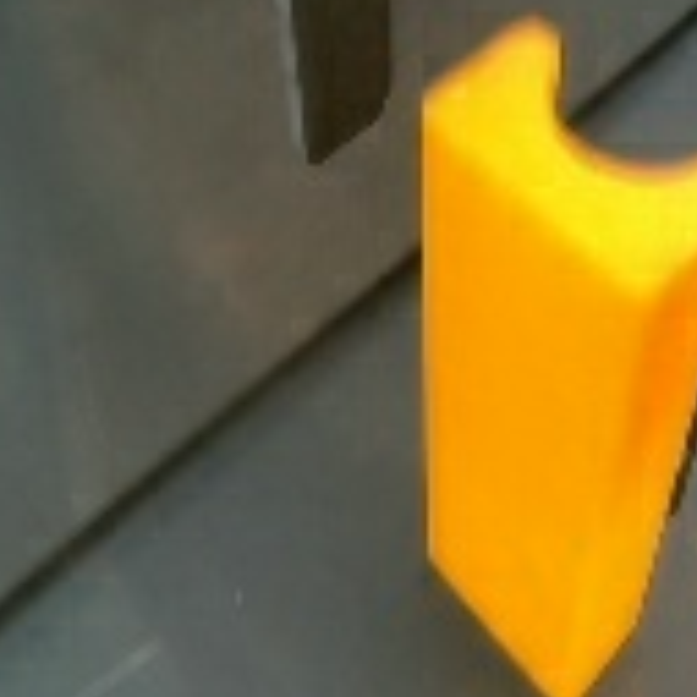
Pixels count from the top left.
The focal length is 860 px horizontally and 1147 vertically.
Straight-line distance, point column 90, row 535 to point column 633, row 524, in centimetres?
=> Roughly 14 cm
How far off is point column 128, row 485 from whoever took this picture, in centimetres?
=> Roughly 22 cm
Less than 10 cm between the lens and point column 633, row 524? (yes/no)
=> No
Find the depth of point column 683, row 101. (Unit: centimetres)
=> Roughly 31 cm
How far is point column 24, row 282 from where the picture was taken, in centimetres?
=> Roughly 22 cm
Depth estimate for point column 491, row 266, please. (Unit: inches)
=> Roughly 6 in
